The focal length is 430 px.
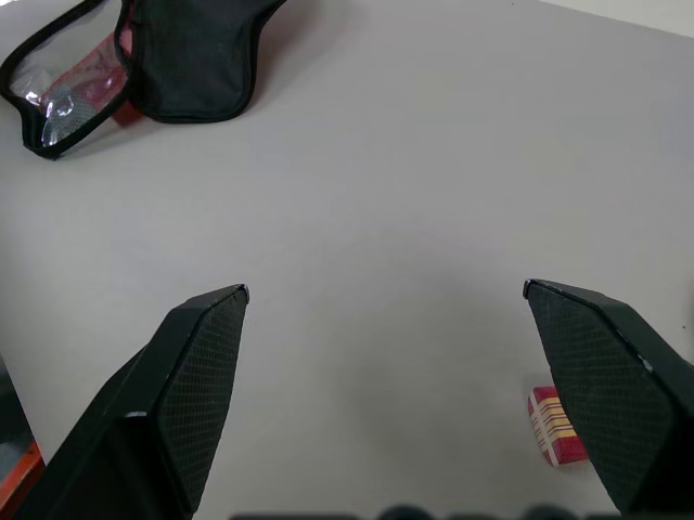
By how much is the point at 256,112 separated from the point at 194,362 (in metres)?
0.30

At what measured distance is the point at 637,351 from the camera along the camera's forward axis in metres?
0.07

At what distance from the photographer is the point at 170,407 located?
6.2 centimetres

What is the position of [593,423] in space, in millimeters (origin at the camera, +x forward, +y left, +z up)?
(76, -45, -29)

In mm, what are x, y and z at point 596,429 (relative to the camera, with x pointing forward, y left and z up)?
(75, -45, -30)

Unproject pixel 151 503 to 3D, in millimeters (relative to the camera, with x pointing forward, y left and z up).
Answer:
(63, 28, -37)

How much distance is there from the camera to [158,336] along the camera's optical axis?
7.1 cm

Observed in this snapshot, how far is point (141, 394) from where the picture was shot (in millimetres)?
61

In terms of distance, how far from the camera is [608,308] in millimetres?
76

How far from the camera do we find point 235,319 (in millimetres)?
96

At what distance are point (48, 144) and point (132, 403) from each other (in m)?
0.31

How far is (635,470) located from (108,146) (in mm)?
362

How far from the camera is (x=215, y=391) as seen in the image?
0.259 ft

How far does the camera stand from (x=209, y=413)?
0.08m

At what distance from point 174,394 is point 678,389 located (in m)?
0.07

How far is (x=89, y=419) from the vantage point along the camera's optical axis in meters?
0.06
